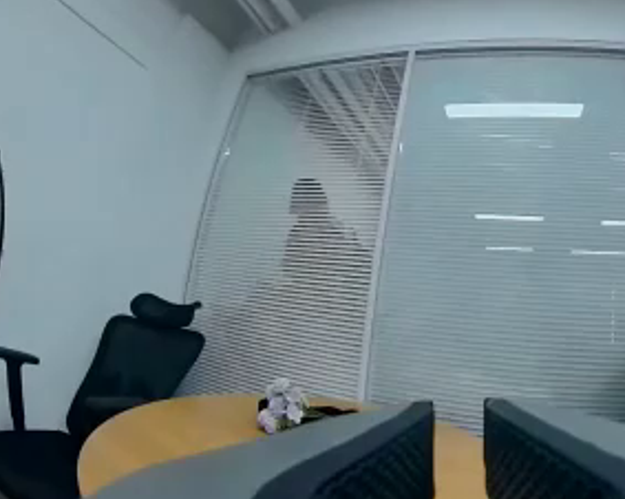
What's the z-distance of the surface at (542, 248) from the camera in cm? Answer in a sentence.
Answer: Its depth is about 102 cm.
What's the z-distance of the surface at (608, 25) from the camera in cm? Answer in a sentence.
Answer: Its depth is about 97 cm.
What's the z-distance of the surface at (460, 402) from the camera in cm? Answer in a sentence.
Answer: Its depth is about 107 cm.
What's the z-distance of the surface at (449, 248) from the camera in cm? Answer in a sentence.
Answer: Its depth is about 122 cm.
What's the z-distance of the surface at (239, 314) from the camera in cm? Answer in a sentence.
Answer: Its depth is about 172 cm.
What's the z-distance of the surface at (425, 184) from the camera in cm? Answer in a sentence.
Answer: Its depth is about 133 cm.
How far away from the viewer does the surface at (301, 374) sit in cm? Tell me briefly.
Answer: 146 cm or so.
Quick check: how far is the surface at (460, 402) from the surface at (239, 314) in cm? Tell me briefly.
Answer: Somewhere around 111 cm.
